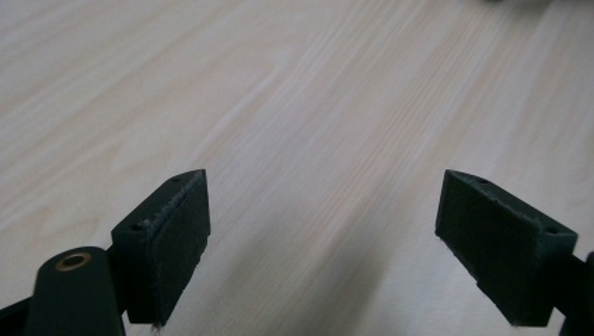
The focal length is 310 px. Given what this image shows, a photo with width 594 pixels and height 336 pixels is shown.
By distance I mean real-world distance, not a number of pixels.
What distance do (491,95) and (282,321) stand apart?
0.522 ft

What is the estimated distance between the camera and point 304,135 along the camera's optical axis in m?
0.153

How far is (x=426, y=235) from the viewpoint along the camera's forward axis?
13.2cm

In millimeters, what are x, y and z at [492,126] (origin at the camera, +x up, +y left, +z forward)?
(22, -102, 159)

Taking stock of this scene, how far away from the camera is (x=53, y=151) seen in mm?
144

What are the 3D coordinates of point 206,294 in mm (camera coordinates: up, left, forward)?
(-50, 36, 119)

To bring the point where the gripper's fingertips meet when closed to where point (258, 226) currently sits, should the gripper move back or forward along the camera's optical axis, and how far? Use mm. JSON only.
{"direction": "forward", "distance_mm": 18}

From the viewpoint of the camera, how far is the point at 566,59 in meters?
0.182

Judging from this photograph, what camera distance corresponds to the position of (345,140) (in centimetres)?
15.2

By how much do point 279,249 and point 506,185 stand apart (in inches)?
4.39

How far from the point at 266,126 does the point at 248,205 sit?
0.042 meters

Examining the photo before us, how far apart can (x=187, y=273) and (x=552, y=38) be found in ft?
0.802

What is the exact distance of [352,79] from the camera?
16.9 cm

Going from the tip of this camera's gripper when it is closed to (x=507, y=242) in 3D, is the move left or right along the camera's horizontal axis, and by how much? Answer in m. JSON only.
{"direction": "right", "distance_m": 0.040}

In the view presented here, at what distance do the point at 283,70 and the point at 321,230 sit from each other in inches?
3.62

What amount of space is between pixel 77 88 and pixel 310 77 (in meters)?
0.125

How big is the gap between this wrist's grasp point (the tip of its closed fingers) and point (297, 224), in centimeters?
2.7

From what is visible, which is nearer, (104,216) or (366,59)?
(104,216)

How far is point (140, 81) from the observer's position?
0.164m

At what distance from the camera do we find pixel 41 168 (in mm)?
140

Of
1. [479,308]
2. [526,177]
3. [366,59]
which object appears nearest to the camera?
[479,308]

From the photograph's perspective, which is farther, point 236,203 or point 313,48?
point 313,48

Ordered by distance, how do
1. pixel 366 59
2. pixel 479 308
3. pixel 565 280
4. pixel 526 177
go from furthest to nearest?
pixel 366 59 → pixel 526 177 → pixel 479 308 → pixel 565 280

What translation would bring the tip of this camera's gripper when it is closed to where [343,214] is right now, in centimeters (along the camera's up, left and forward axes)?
(-1.3, -1.1, 2.2)

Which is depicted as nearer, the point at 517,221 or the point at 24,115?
the point at 517,221

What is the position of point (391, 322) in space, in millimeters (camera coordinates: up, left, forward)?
(-60, -37, 117)

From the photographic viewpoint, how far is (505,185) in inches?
5.67
